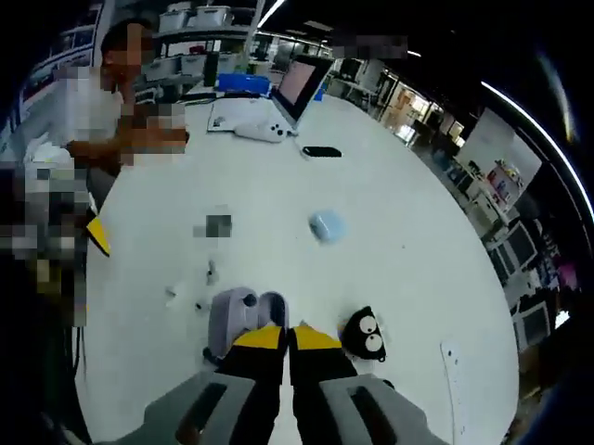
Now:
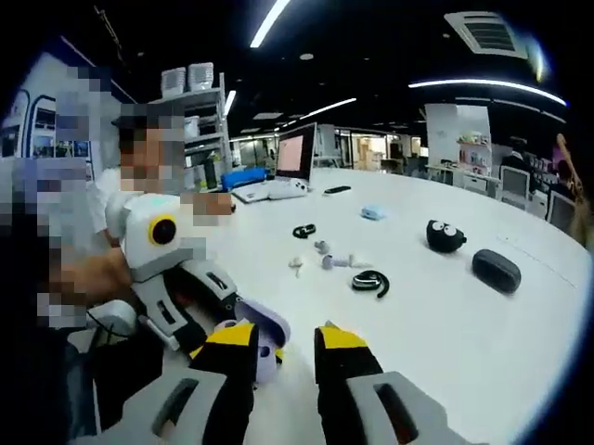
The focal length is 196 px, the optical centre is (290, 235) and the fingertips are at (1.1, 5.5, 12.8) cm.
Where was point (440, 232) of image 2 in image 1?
[362, 338]
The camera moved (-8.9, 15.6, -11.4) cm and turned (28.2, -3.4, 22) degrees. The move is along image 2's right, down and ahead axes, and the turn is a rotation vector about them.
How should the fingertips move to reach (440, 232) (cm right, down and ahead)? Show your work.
Same point in image 1: (362, 338)
Lens distortion: noticeable, but triangulation still works here
With the camera's turn undone = (362, 338) rotated by (-28.2, 3.4, -22) degrees = (493, 459)
Shift in y = 459 - 232 = 227 px
Pixels from centre = 459 - 235 = 224 px
Depth = (focal length × move down - pixels from centre × move ahead) / shift = (196 × 15.6 - 224 × (-11.4)) / 227 = (3057.6 - (-2553.6)) / 227 = 5611.2 / 227 = 24.7 cm
Right of the camera ≈ 24.1 cm
Down from the camera ≈ -0.5 cm
From the fingertips = (right, down, depth) - fingertips = (24.1, -0.5, 24.7) - (1.1, 5.5, 12.8) = (23.0, -6.0, 11.9) cm
Between the fingers? no
